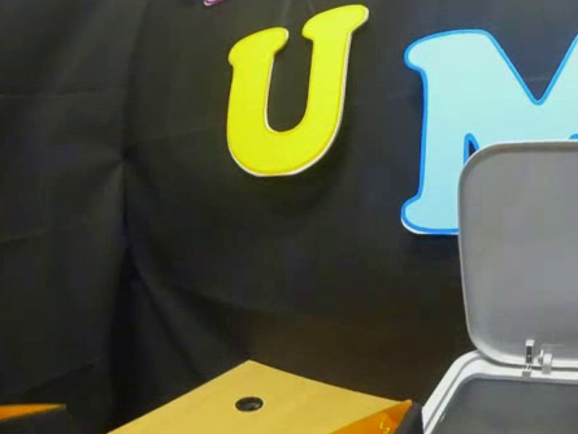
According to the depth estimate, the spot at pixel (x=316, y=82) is 615 mm from the camera.
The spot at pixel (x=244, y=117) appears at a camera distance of 721 mm.
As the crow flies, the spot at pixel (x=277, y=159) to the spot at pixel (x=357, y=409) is 490 mm.
